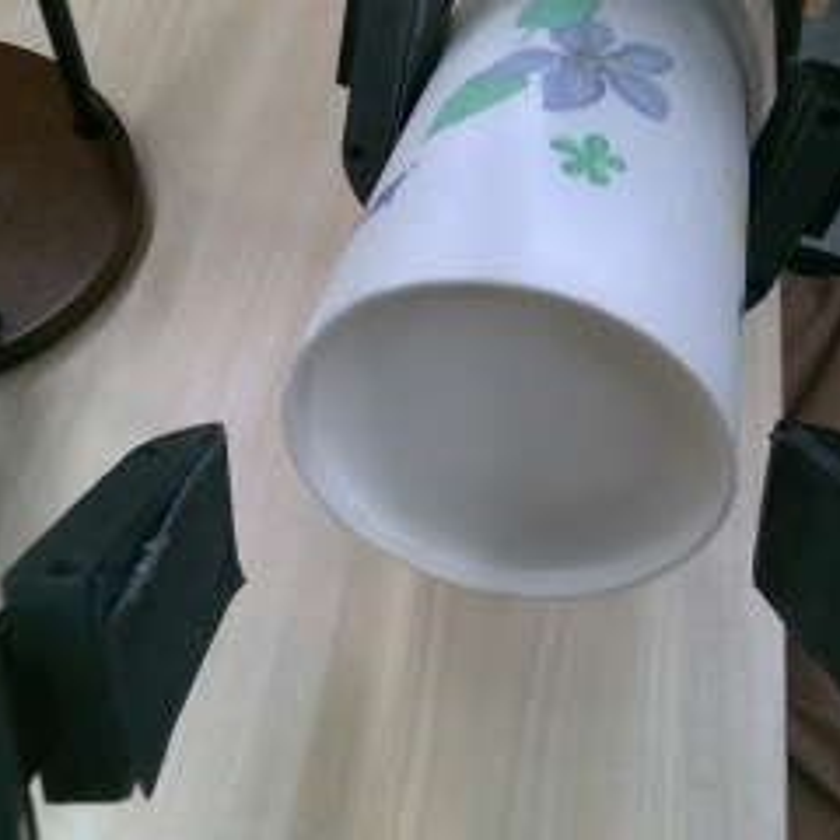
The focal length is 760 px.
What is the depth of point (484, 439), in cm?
9.3
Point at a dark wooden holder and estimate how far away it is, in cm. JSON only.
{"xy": [22, 201], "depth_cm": 19.5}
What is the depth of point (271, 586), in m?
0.175
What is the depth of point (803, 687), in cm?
25.0
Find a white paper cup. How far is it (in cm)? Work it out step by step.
Location: (512, 386)
Edge pixels: (334, 279), (739, 304)
Size in the image = √((739 − 334)² + (304 − 279)²) = 406 px
Actual size ≈ 4.7 cm
Depth = focal length × actual size ÷ size in the image = 760 × 4.7 ÷ 406 = 8.8 cm
